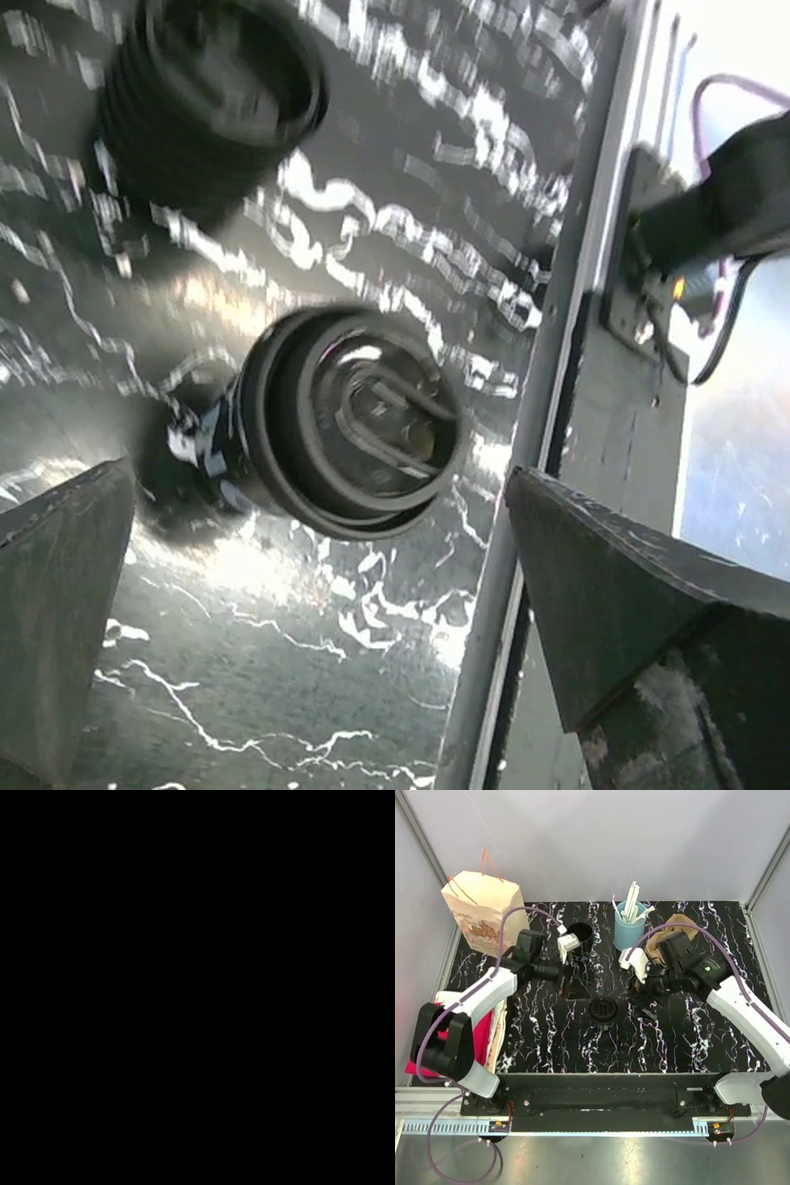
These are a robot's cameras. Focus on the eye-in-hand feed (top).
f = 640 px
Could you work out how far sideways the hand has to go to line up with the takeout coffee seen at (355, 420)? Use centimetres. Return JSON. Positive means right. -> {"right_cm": 1.0}
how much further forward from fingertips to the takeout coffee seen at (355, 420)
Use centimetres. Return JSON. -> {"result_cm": 5.8}
